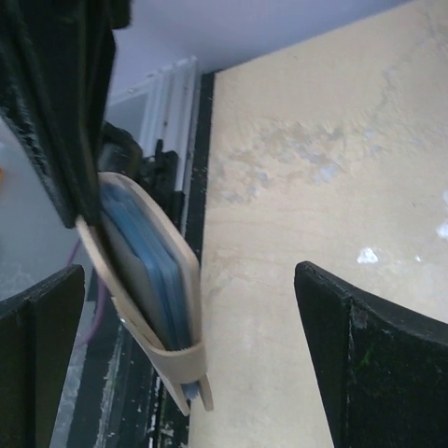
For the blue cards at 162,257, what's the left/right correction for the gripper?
left by 9 millimetres
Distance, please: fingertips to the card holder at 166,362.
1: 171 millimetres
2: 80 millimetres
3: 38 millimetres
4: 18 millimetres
3: 38 millimetres
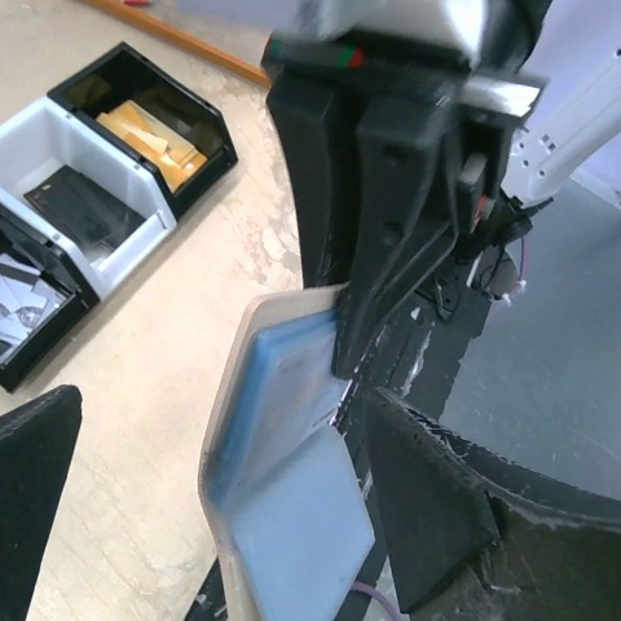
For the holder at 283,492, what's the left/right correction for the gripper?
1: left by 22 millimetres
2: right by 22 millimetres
2: right by 22 millimetres
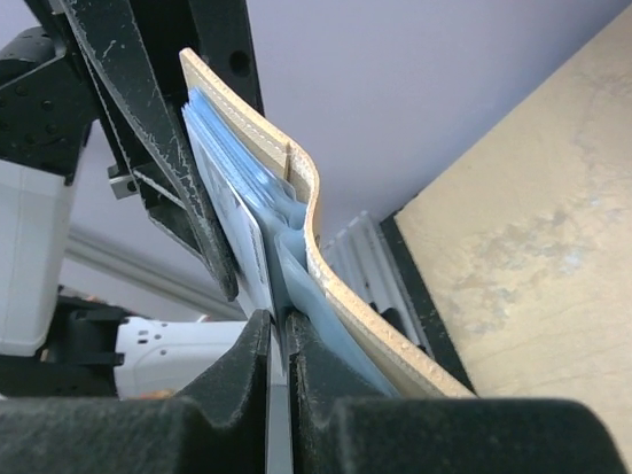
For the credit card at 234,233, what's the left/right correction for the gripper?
left by 14 millimetres
